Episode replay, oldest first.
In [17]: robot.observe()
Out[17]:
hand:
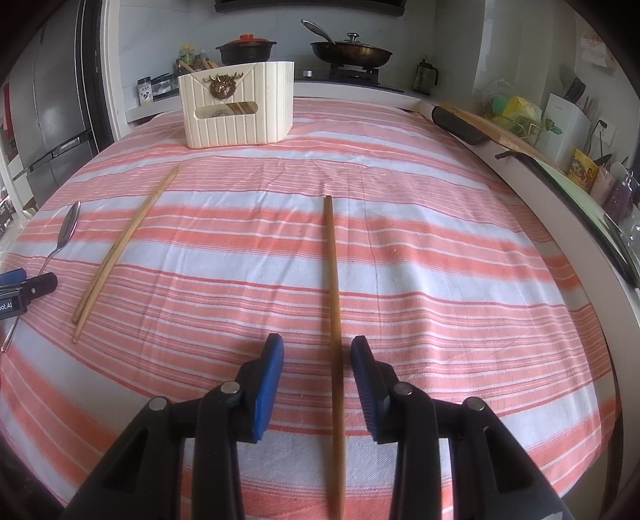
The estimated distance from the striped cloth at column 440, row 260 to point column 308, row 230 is 4 inches.
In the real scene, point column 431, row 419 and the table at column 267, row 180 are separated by 10 inches, point to point.
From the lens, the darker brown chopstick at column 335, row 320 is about 5 inches away.
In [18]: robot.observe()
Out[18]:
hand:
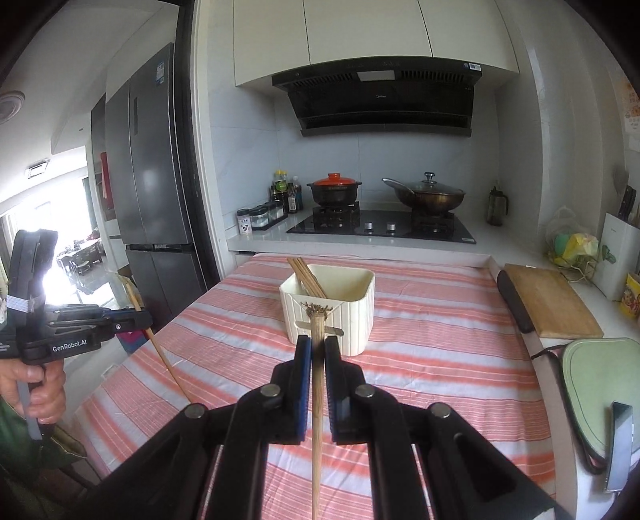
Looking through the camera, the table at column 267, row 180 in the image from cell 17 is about 9 inches away.
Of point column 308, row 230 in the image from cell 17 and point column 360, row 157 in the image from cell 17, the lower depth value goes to point column 308, row 230 in the image from cell 17.
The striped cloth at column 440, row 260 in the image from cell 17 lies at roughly 7 inches from the camera.
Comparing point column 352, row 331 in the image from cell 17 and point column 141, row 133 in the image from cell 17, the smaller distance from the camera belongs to point column 352, row 331 in the image from cell 17.
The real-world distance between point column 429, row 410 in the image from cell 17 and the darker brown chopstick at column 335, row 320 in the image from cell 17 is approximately 3 inches.
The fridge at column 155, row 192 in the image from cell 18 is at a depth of 39 inches.
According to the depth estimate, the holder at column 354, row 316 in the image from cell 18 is 16 inches from the camera.
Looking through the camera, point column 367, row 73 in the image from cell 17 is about 27 inches away.
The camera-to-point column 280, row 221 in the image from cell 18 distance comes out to 47 inches.
